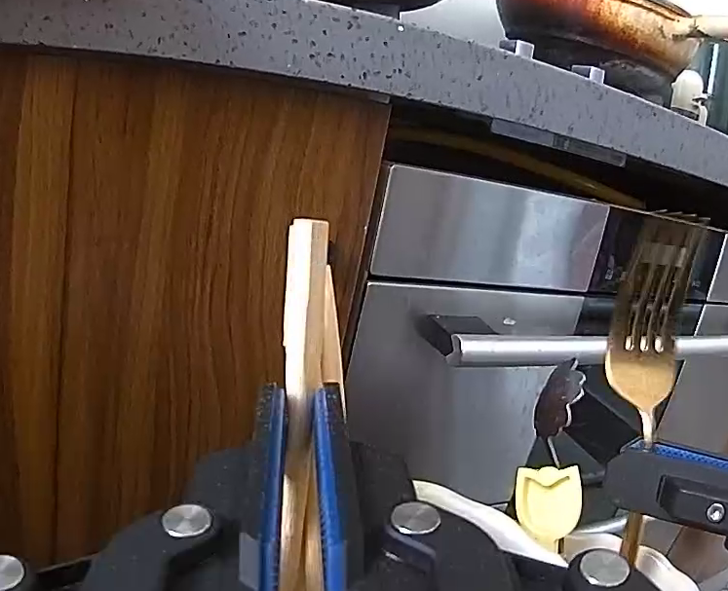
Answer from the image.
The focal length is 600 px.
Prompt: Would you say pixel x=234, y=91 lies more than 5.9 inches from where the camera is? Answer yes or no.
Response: Yes.

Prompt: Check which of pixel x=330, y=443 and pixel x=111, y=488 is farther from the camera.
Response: That would be pixel x=111, y=488.

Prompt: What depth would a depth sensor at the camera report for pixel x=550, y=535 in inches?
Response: Looks like 6.8 inches.

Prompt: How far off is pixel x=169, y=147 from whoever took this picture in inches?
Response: The camera is 12.3 inches from pixel x=169, y=147.

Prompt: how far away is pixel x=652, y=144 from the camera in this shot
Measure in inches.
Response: It's roughly 16.2 inches from the lens.

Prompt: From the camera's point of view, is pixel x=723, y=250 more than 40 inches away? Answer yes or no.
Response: No.

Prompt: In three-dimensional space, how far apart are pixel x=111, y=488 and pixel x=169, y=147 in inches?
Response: My estimate is 9.3 inches.

